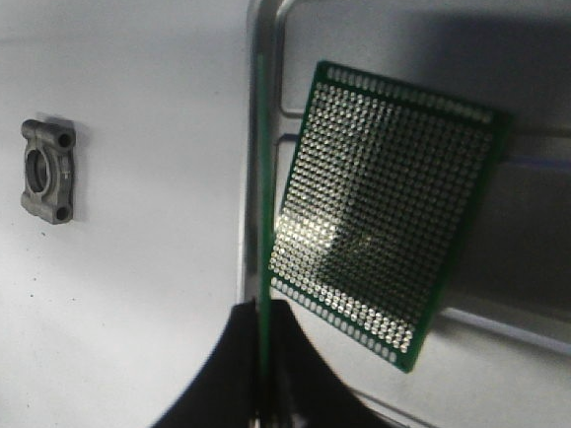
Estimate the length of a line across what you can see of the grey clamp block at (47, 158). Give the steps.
Real size ≈ 5.3 cm
Opposite edges: (47, 221), (48, 123)
Apparent size = sqrt((48 - 47)^2 + (221 - 123)^2) = 98 px
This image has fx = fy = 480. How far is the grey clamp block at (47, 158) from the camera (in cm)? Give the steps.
Distance from the camera = focal length * real size / apparent size = 480 * 5.3 / 98 = 26.0 cm
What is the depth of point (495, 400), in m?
0.133
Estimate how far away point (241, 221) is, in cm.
17.8
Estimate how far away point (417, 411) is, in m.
0.149
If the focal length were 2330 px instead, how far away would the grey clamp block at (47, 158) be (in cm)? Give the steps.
Distance from the camera = focal length * real size / apparent size = 2330 * 5.3 / 98 = 126.0 cm
